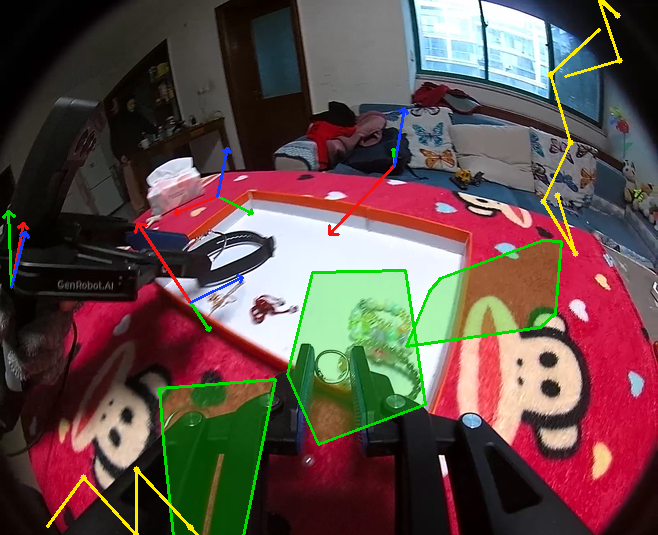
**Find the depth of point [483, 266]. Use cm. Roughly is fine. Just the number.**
23

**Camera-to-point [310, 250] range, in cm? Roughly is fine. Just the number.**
27

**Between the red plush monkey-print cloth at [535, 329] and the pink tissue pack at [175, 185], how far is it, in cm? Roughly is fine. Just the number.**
60

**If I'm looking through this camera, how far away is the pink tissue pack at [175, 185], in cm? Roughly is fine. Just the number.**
41

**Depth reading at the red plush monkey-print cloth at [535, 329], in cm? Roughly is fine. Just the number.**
17

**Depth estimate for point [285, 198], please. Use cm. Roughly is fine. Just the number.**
32

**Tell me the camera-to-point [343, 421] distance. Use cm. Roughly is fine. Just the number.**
15

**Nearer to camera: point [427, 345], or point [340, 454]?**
point [340, 454]

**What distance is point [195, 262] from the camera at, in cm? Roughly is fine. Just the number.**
16

